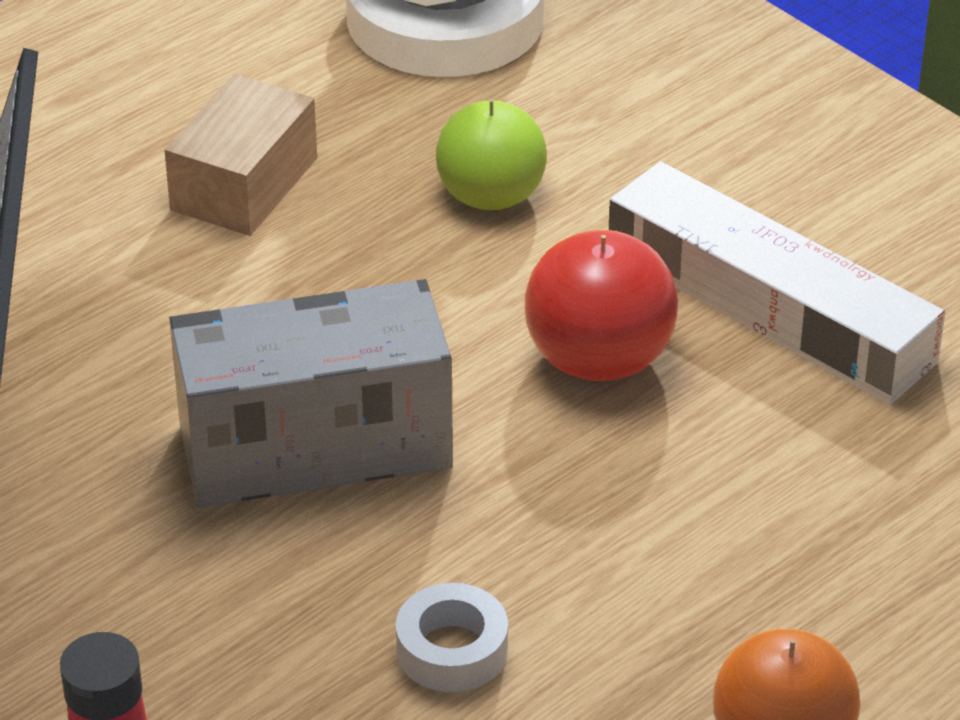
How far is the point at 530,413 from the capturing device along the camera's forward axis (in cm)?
153.6

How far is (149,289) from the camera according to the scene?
1611 millimetres

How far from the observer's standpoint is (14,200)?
4.500 feet

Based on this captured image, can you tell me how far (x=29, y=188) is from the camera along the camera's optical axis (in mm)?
1678

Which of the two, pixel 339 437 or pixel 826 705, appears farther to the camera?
pixel 339 437

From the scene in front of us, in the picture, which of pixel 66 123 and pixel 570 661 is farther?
pixel 66 123

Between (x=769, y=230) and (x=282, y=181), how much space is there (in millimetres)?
285

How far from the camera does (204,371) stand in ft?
4.740

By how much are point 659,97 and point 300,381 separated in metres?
0.398

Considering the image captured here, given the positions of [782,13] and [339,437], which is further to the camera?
[782,13]

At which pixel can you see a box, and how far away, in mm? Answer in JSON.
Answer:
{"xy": [313, 392], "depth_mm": 1447}

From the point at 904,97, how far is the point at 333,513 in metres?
0.483

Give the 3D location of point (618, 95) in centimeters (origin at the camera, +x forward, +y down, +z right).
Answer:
(174.3, -16.0, 8.4)

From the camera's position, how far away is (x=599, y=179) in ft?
5.523

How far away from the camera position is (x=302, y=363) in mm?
1449

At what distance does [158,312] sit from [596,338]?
0.255 meters

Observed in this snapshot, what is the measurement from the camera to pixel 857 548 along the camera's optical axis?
1462 mm

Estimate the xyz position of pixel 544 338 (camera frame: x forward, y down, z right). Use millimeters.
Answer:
(1523, -11, 34)
